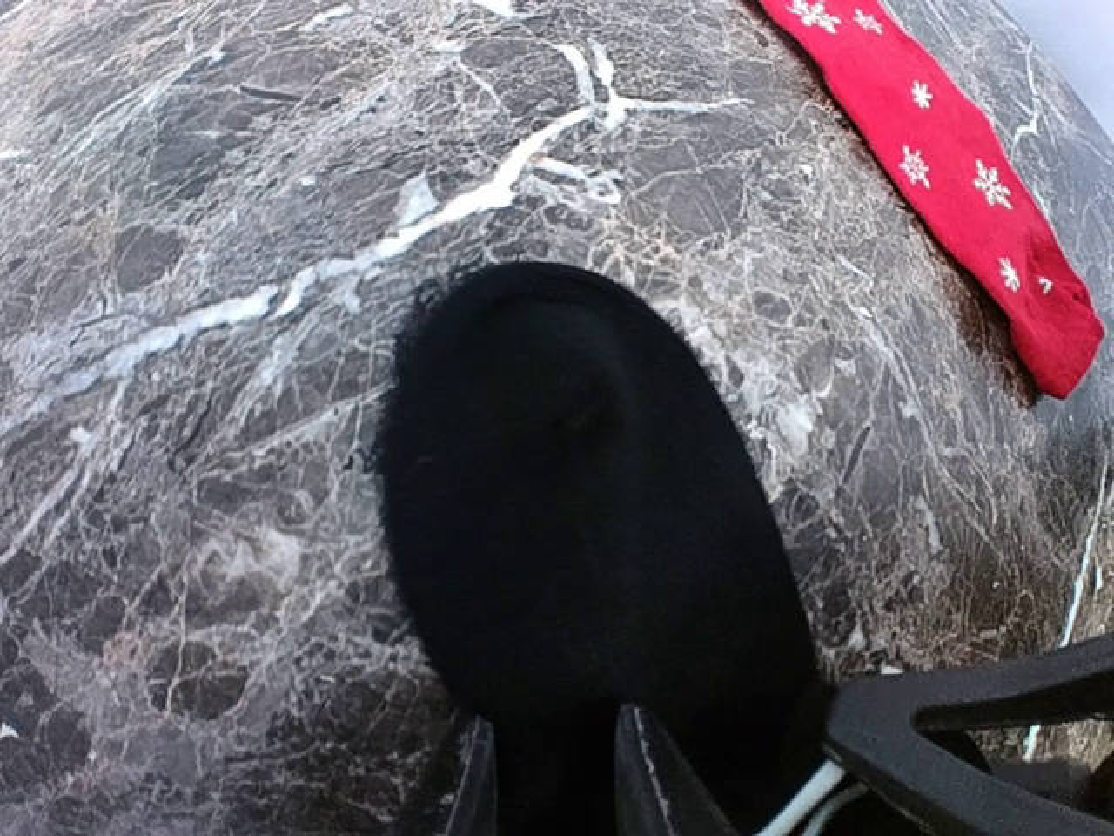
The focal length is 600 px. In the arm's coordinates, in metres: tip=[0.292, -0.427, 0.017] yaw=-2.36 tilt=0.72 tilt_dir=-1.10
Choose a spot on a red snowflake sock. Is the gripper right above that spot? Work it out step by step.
Red snowflake sock: at (937, 147)
Spot straight below the gripper: (551, 732)
Error right in the picture ≈ 0.138 m
Error up in the picture ≈ 0.159 m
Picture right, in the arm's axes = (cos(yaw), sin(yaw)) = (cos(-2.36), sin(-2.36)) = (-0.710, -0.704)
Picture up, in the arm's axes = (-sin(yaw), cos(yaw)) = (0.704, -0.710)
Move = error right × picture right + error up × picture up = 0.138 × (-0.710, -0.704) + 0.159 × (0.704, -0.710) = (0.014, -0.210) m
Goal = tip + move = (0.292, -0.427) + (0.014, -0.210) = (0.306, -0.637) m
Distance to move = √(0.014² + (-0.210)²) = 0.210 m
Lined up (within 0.02 m)? 0.210 ≥ 0.02, so no
